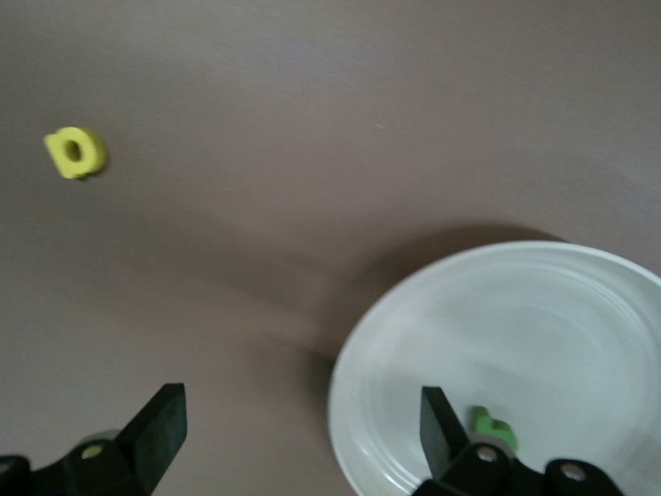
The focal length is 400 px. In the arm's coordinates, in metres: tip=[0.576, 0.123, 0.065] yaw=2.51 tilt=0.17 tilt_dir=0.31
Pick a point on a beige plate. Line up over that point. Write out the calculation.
Beige plate: at (537, 310)
Going straight down, the gripper lands at: (325, 322)
Gap right in the picture ≈ 0.116 m
Gap up in the picture ≈ 0.013 m
Picture right, in the arm's axes = (cos(yaw), sin(yaw)) = (cos(2.51), sin(2.51)) = (-0.807, 0.590)
Picture up, in the arm's axes = (-sin(yaw), cos(yaw)) = (-0.590, -0.807)
Move = gap right × picture right + gap up × picture up = 0.116 × (-0.807, 0.590) + 0.013 × (-0.590, -0.807) = (-0.101, 0.058) m
New position = tip + move = (0.576, 0.123) + (-0.101, 0.058) = (0.475, 0.181) m
Distance to move = √((-0.101)² + 0.058²) = 0.116 m
Lined up before the move (within 0.02 m)? 0.116 ≥ 0.02, so no
